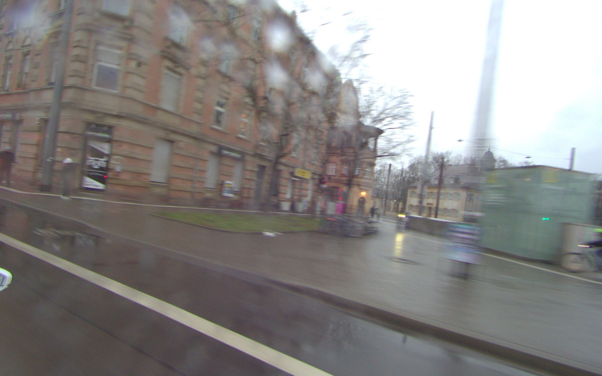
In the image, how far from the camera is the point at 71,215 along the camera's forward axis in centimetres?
946

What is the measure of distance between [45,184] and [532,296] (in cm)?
1768

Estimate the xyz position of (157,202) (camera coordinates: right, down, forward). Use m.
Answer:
(-8.00, 0.34, 17.13)

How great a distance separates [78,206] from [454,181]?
64.2 metres

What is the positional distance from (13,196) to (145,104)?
677 cm

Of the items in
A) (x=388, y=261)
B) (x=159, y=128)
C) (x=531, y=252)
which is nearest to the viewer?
(x=388, y=261)

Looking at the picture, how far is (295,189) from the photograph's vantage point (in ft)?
99.9

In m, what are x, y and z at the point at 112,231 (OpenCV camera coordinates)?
(-4.91, 0.87, 7.99)

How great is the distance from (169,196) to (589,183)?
68.2ft

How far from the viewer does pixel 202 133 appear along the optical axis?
1949cm

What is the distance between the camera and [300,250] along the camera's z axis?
8.57 meters

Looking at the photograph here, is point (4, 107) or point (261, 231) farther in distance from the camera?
point (4, 107)

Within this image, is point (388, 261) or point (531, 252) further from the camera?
point (531, 252)

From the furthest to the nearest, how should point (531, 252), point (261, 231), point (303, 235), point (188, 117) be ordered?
point (188, 117) > point (531, 252) > point (303, 235) > point (261, 231)

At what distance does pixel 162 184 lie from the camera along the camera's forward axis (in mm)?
17182

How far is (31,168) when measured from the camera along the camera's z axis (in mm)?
15783

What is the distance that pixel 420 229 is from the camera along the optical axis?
27.4m

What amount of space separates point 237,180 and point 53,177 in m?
11.0

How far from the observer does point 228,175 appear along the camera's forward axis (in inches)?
856

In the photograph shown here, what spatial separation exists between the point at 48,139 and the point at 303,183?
2121cm

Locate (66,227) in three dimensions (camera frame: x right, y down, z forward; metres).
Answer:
(-6.21, 0.78, 8.13)

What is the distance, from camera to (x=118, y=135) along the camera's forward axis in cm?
1502

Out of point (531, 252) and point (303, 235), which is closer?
point (303, 235)
